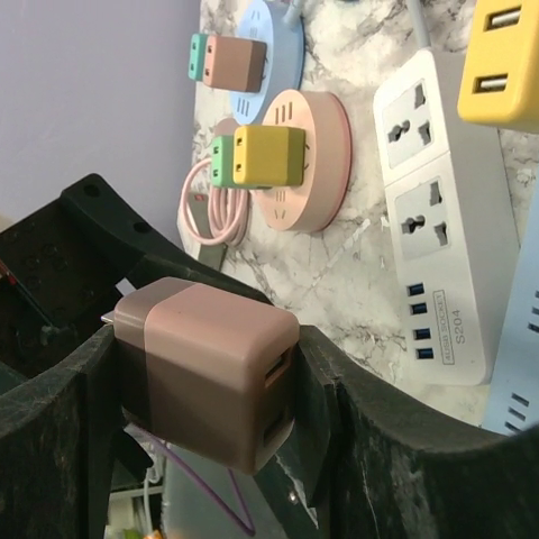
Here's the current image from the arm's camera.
### If the teal plug seen at (199, 39) and the white power strip seen at (439, 152) swapped places, would the teal plug seen at (199, 39) look smaller to the camera afterward?
no

### Would someone who claims the white power strip seen at (439, 152) lies right of the image centre be mistaken?
no

### If a tool sweeps the teal plug seen at (199, 39) rightward in the camera image, does the teal plug seen at (199, 39) get closer to the white power strip seen at (439, 152)?
yes

### If a horizontal line swept up the image from its bottom edge, which would it touch first, the teal plug seen at (199, 39) or the white power strip seen at (439, 152)?
the white power strip

### With one ping from a sonar on the camera, would it pick up the echo off the white power strip seen at (439, 152) after the one off the teal plug seen at (199, 39)?
no

